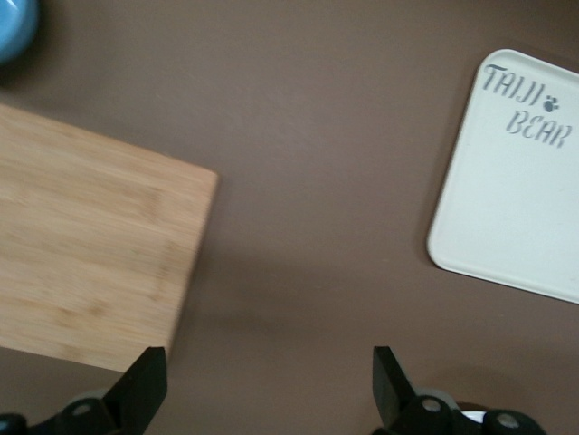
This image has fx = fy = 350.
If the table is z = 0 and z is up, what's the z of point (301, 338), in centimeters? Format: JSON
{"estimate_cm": 0.0}
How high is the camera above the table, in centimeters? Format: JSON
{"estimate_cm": 39.5}
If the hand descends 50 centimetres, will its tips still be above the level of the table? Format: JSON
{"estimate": false}
